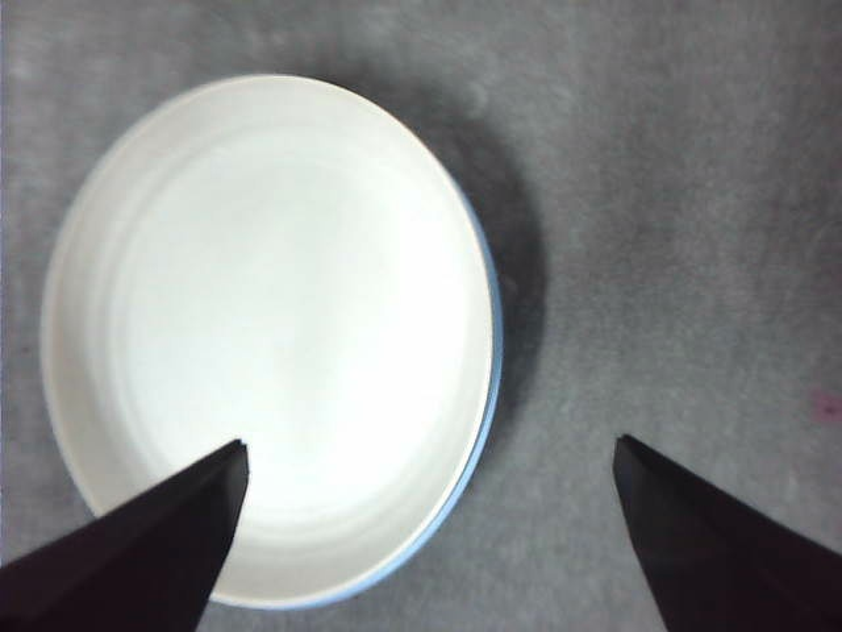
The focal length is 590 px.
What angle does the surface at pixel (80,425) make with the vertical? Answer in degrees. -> about 32°
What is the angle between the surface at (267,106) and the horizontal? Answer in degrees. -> about 43°
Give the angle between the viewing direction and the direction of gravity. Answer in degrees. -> about 23°
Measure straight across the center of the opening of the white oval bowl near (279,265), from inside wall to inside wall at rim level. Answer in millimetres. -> about 196 mm
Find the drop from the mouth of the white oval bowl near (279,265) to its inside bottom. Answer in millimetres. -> about 29 mm
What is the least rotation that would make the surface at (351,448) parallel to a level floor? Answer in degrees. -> about 3°
